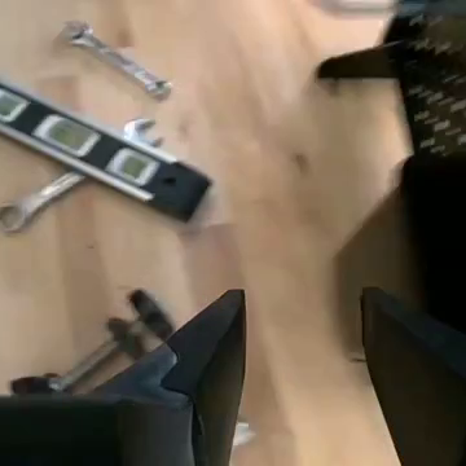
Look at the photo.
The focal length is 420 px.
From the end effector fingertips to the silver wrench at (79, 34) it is 14.4 inches.
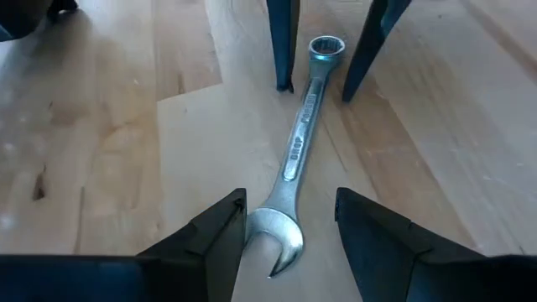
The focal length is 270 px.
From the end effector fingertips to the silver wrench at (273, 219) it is 0.8 inches.
